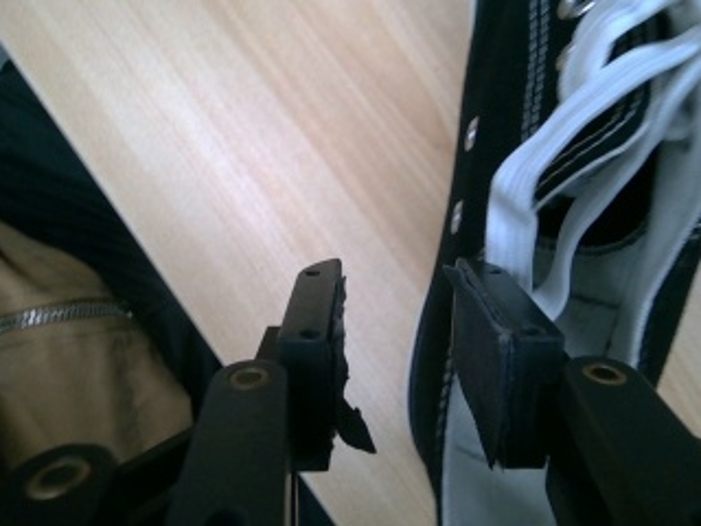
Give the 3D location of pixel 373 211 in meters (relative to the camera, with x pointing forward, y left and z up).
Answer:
(0.177, -0.009, 0.019)

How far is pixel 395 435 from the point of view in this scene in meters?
0.178

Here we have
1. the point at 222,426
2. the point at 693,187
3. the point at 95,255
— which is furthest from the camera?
the point at 95,255

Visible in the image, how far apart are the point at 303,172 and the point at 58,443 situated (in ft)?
0.572

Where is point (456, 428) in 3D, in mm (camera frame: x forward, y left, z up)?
(106, -24, -37)

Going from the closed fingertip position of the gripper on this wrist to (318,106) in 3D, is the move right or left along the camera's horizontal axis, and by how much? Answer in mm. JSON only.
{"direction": "left", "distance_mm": 23}

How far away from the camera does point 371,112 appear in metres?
0.175

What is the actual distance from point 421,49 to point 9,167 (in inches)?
10.36

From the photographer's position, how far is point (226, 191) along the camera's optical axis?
0.622 feet

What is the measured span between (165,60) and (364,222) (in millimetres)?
106

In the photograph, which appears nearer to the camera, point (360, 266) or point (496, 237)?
point (496, 237)

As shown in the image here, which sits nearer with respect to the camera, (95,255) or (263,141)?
(263,141)

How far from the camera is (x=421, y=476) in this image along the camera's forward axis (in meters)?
0.176

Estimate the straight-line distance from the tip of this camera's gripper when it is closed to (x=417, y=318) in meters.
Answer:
0.065

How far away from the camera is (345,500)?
183mm

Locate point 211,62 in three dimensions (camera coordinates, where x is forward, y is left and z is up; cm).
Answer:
(18.9, 5.5, 7.9)

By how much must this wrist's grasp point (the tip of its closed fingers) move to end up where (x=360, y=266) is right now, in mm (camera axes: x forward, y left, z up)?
(66, 7, 5)

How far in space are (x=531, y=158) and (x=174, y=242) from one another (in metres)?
0.154

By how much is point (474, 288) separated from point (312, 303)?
29 millimetres

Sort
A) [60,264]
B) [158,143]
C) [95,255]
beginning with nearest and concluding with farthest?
[158,143] < [60,264] < [95,255]

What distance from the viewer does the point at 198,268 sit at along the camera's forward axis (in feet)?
0.636

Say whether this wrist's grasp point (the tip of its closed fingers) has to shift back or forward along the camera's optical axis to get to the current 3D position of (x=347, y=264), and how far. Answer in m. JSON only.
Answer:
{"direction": "forward", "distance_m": 0.067}

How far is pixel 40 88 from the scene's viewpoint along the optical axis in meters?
0.207

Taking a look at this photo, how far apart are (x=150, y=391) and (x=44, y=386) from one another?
0.156 ft

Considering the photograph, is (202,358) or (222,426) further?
(202,358)

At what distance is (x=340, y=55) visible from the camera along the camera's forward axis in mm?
177

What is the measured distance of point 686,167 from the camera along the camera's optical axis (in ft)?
0.280
